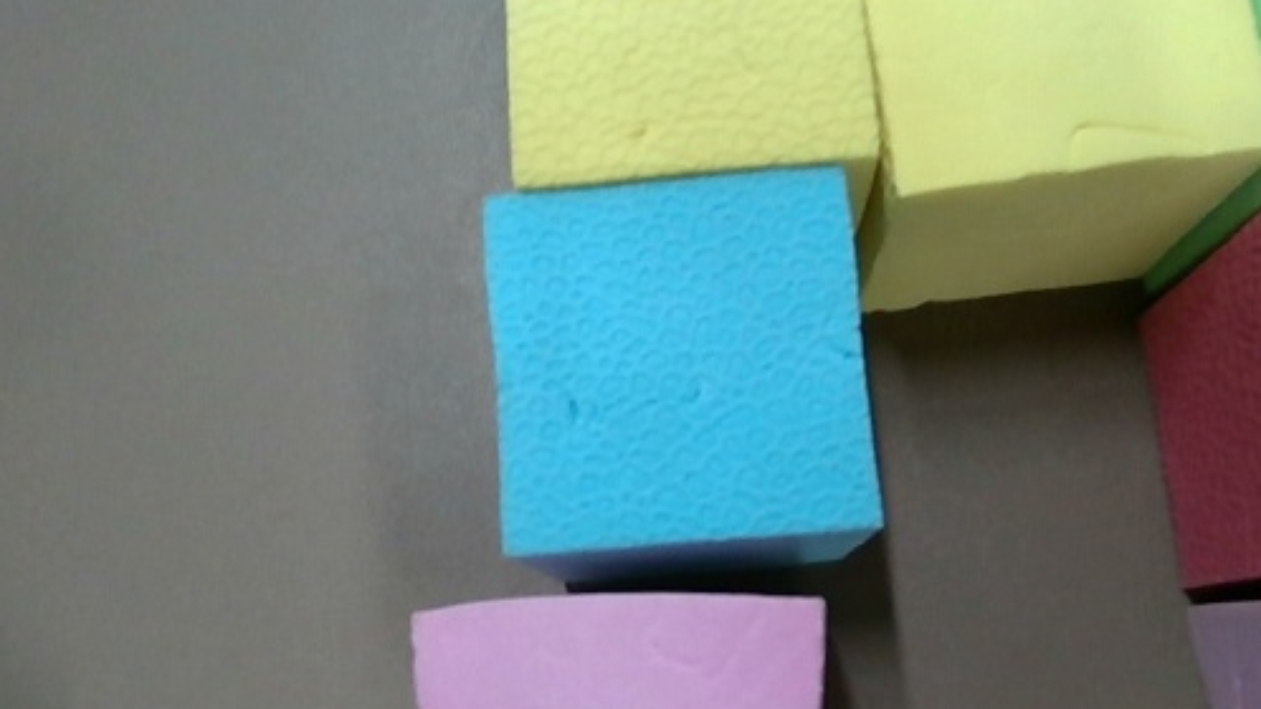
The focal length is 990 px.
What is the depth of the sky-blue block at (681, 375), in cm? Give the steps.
True size ≈ 5.6 cm
Opposite edges: (500, 391), (861, 360)
Apparent size = √((861 − 500)² + (391 − 360)²) = 362 px
Depth = focal length × true size ÷ apparent size = 990 × 5.6 ÷ 362 = 15.3 cm
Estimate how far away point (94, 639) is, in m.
0.21
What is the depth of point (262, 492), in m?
0.21
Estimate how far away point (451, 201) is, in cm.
22.6
